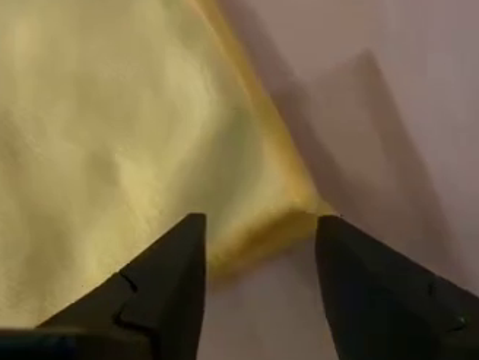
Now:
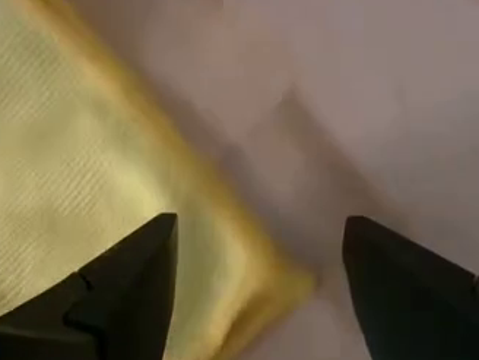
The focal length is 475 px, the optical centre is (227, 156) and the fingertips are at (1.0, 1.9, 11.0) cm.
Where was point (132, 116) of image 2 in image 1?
[200, 16]
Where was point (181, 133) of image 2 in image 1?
[247, 56]
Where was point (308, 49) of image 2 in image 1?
[397, 20]
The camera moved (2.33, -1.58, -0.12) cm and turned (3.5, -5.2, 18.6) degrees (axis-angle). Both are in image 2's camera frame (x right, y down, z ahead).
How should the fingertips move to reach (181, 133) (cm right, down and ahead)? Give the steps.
Match in image 1: (247, 56)
Lens distortion: small
Without the rotation = (247, 56) rotated by (-3.5, 5.2, -18.6) degrees = (261, 77)
Parallax in x = 261 - 181 = 80 px
Pixels from centre = 261 - 227 = 34 px
Depth = (focal length * move right - pixels from centre * move ahead) / parallax = (475 * 2.33 - 34 * (-0.12)) / 80 = (1106.75 - (-4.08)) / 80 = 1110.83 / 80 = 13.9 cm
Right of the camera = (x - centre x) * depth / focal length = (181 - 227) * 13.9 / 475 = -1.3 cm
Down from the camera = (y - centre y) * depth / focal length = (133 - 156) * 13.9 / 475 = -0.7 cm
From the fingertips = (right, down, depth) - fingertips = (-1.3, -0.7, 13.9) - (1.0, 1.9, 11.0) = (-2.3, -2.6, 2.9) cm
Between the fingers? no
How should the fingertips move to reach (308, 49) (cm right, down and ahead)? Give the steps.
Match in image 1: (397, 20)
Lens distortion: small
Without the rotation = (397, 20) rotated by (-3.5, 5.2, -18.6) degrees = (394, -8)
Parallax in x = 394 - 308 = 86 px
Pixels from centre = 394 - 227 = 167 px
Depth = (focal length * move right - pixels from centre * move ahead) / parallax = (475 * 2.33 - 167 * (-0.12)) / 86 = (1106.75 - (-20.04)) / 86 = 1126.79 / 86 = 13.1 cm
Right of the camera = (x - centre x) * depth / focal length = (308 - 227) * 13.1 / 475 = 2.2 cm
Down from the camera = (y - centre y) * depth / focal length = (49 - 156) * 13.1 / 475 = -3.0 cm
From the fingertips = (right, down, depth) - fingertips = (2.2, -3.0, 13.1) - (1.0, 1.9, 11.0) = (1.2, -4.9, 2.1) cm
Between the fingers? no
